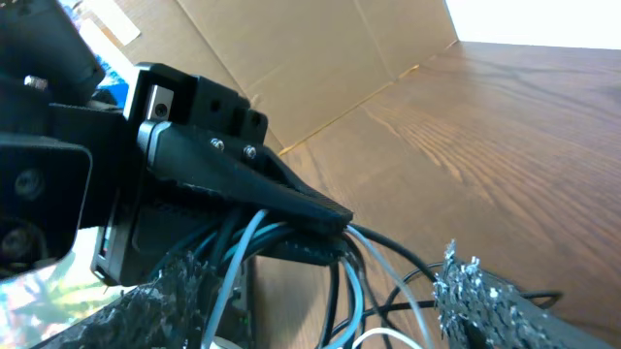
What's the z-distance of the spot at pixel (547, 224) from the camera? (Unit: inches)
14.2 in.

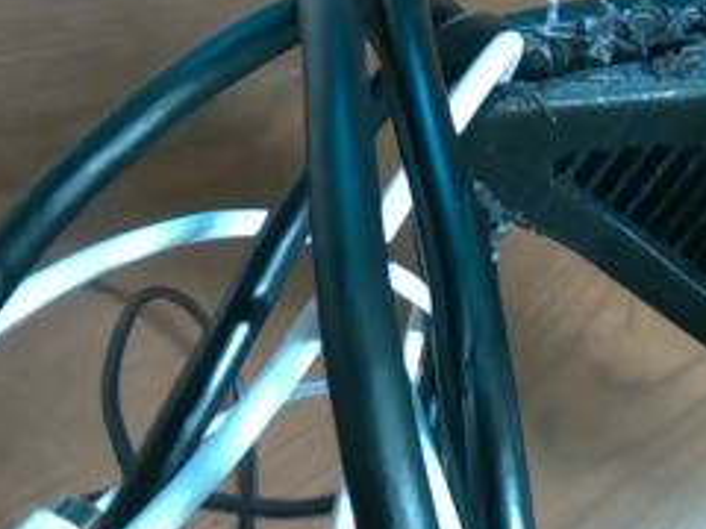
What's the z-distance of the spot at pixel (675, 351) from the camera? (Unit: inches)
23.0 in.

